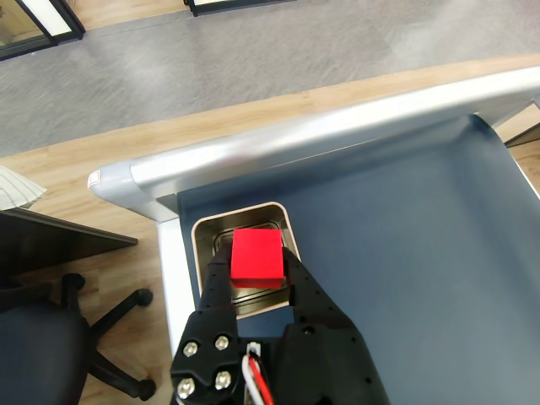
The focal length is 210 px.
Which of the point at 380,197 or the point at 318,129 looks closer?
the point at 318,129

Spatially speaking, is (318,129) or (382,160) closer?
(318,129)

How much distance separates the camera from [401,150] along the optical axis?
29.2 cm

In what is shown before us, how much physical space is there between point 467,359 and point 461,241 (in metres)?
0.122

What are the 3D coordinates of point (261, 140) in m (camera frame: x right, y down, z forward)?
(-0.003, -0.056, 0.189)

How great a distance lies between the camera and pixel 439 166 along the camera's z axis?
28.2 centimetres

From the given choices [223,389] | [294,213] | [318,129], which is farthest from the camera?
[294,213]

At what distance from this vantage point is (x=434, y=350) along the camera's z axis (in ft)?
0.669

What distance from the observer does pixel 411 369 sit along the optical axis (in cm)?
19.8

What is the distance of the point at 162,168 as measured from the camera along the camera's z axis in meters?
0.189

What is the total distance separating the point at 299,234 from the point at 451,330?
0.181 metres

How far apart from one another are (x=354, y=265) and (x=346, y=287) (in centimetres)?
2.7

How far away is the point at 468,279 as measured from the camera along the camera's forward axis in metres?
0.228

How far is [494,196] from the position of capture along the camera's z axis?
0.867 ft

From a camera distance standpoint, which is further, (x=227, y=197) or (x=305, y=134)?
(x=227, y=197)

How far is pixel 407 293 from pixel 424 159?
0.183 metres

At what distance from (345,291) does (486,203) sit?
0.219 metres

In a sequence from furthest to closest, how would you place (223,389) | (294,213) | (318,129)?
(294,213), (318,129), (223,389)

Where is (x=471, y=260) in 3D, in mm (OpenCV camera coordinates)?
(238, 66, 236)

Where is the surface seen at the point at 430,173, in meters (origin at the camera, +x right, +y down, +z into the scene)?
(0.224, -0.039, 0.278)

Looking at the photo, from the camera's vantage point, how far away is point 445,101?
0.189 meters

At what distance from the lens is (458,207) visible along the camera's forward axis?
260 millimetres

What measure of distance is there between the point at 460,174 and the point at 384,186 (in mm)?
107
